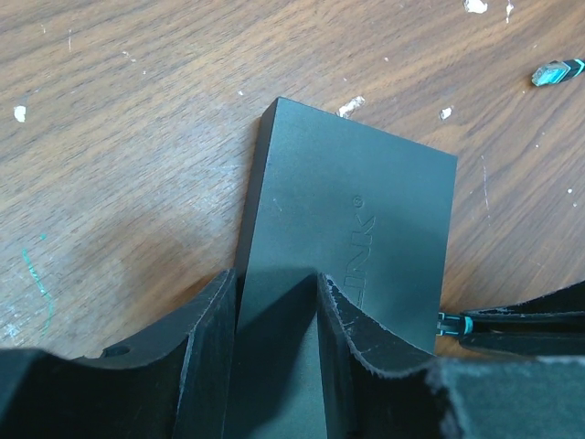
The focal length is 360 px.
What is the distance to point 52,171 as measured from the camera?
13.8cm

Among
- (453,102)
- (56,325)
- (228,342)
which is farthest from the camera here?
(453,102)

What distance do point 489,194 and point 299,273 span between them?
150 millimetres

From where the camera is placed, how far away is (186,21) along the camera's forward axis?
0.521 ft

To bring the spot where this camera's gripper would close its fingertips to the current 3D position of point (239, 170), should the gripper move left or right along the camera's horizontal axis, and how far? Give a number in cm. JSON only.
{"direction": "left", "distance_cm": 1.9}

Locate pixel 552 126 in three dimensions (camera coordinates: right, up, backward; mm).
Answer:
(180, 68, -250)

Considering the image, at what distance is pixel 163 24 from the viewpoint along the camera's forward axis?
0.509 feet

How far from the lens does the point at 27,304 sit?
13.4 centimetres

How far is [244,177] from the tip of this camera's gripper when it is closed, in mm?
52

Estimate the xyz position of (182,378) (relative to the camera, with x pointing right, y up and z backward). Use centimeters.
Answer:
(-2.3, -3.1, -7.0)

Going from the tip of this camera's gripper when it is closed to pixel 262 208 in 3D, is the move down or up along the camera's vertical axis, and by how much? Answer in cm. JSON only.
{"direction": "up", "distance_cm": 3.0}

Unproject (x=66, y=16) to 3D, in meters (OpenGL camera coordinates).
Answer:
(-0.093, 0.082, -0.141)

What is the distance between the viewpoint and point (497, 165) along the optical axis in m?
0.228

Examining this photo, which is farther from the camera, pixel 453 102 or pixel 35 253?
pixel 453 102

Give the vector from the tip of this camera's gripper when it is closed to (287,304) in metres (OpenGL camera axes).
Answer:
(0.004, -0.008, 0.005)

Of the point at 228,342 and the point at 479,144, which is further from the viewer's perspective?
the point at 479,144

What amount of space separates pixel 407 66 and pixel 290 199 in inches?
4.68

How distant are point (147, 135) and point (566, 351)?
195 millimetres

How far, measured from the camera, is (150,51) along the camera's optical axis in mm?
153

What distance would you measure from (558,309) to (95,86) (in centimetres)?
21.6

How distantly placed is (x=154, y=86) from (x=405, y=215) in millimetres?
126

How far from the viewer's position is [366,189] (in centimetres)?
15.9

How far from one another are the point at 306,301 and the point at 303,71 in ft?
0.372

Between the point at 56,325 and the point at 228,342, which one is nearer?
the point at 228,342

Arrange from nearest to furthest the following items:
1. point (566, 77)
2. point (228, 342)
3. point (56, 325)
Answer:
point (228, 342) < point (56, 325) < point (566, 77)

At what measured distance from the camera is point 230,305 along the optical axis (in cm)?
12.2

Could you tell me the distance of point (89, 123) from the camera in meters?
0.143
